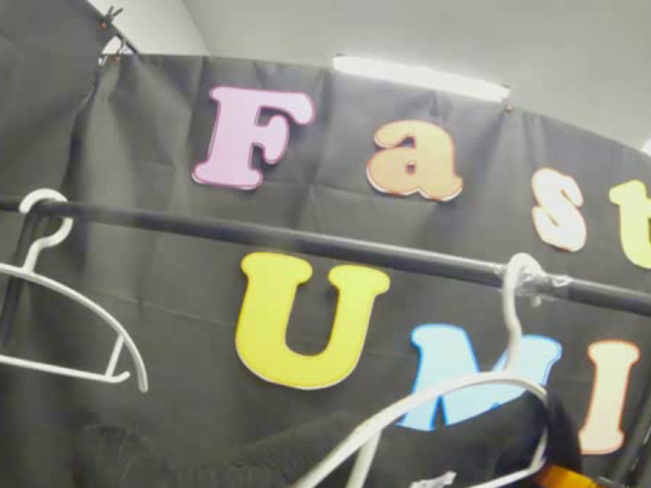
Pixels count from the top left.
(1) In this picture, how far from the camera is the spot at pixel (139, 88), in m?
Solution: approximately 1.366 meters
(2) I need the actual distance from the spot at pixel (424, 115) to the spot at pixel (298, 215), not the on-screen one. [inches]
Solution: approximately 19.7 inches
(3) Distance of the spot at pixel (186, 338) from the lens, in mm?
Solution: approximately 1076 millimeters
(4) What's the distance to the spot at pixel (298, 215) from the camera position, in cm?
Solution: approximately 121.6 centimeters
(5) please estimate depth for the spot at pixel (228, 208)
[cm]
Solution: approximately 124.3 centimeters
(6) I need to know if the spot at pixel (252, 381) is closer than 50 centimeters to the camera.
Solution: no
